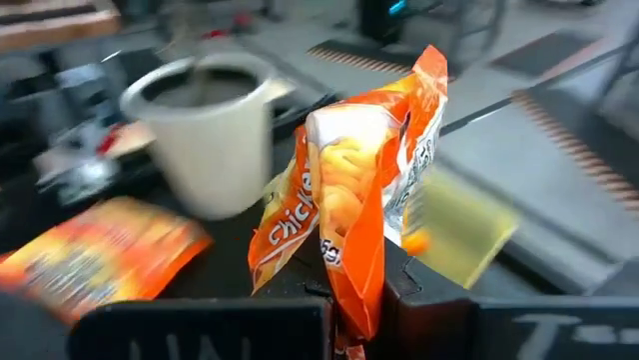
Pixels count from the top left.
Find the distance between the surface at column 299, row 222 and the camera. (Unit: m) 0.107
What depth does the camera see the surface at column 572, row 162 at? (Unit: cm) 174.5
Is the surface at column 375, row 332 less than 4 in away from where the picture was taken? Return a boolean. True
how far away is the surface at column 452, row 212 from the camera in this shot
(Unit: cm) 30.6
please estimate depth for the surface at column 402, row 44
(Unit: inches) 130.5
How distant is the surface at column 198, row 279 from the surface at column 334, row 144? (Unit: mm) 271
